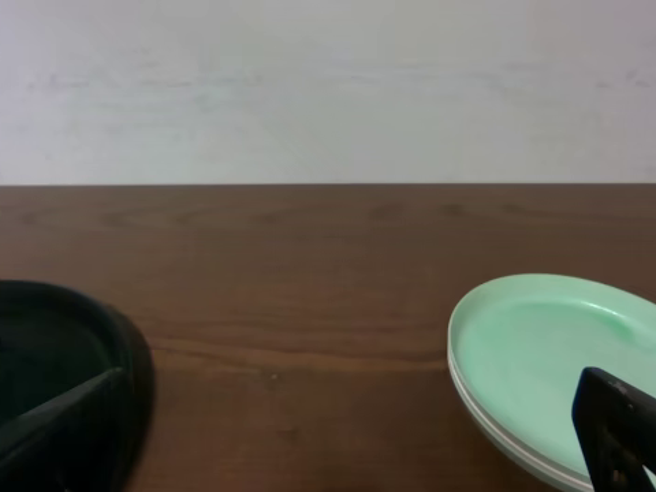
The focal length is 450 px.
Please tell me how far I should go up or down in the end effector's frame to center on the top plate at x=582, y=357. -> 0.137 m down
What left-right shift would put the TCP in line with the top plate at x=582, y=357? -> 0.170 m to the right
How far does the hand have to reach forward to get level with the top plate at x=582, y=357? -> 0.187 m
